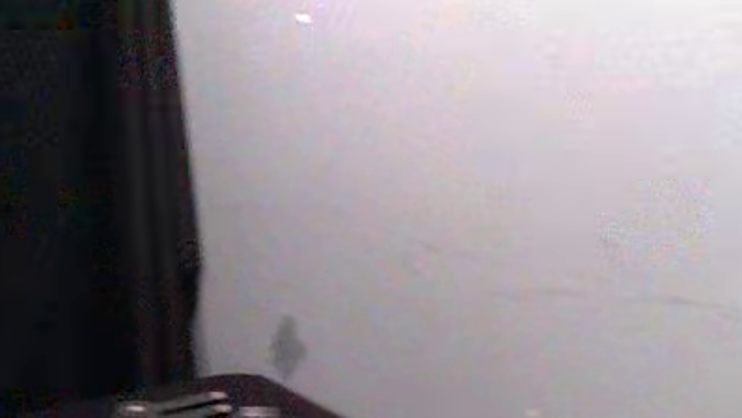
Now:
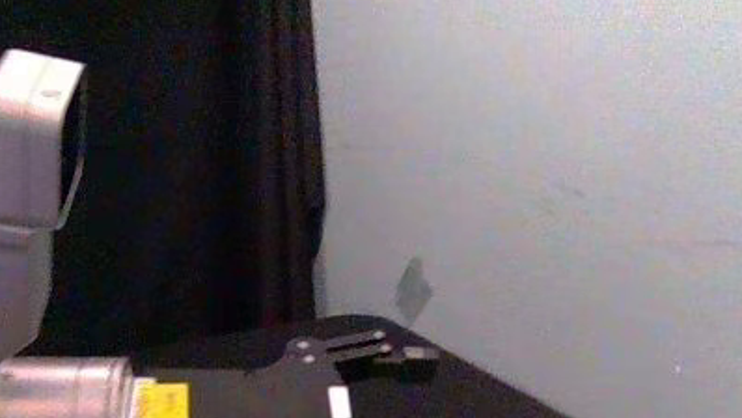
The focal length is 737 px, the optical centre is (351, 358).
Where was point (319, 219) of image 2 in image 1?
[195, 280]
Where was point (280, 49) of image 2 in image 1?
[150, 112]
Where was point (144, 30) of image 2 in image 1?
[6, 93]
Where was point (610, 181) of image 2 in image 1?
[460, 236]
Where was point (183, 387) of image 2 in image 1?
out of view
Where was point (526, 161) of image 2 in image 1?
[384, 218]
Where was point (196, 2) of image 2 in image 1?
[61, 66]
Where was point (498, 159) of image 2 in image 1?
[359, 217]
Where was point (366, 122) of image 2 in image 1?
[236, 183]
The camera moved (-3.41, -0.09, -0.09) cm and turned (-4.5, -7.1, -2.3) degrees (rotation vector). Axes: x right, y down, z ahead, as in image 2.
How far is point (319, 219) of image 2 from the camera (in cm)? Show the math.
Same point in image 1: (195, 280)
Lens distortion: small
Corrected for the turn = (195, 280) rotated by (4.5, 7.1, 2.3) degrees = (292, 218)
Disparity in x = 292 - 319 = -27 px
Pixels from centre = 292 - 351 = -59 px
Depth = (focal length * move right - pixels from centre * move ahead) / disparity = (737 * (-3.41) - (-59) * (-0.09)) / (-27) = (-2513.17 - 5.31) / (-27) = -2518.48 / (-27) = 93.3 cm
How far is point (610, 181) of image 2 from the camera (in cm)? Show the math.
Same point in image 1: (460, 236)
Lens distortion: small
Corrected for the turn = (460, 236) rotated by (4.5, 7.1, 2.3) degrees = (564, 178)
Disparity in x = 564 - 610 = -46 px
Pixels from centre = 564 - 351 = 213 px
Depth = (focal length * move right - pixels from centre * move ahead) / disparity = (737 * (-3.41) - 213 * (-0.09)) / (-46) = (-2513.17 - (-19.17)) / (-46) = -2494 / (-46) = 54.2 cm
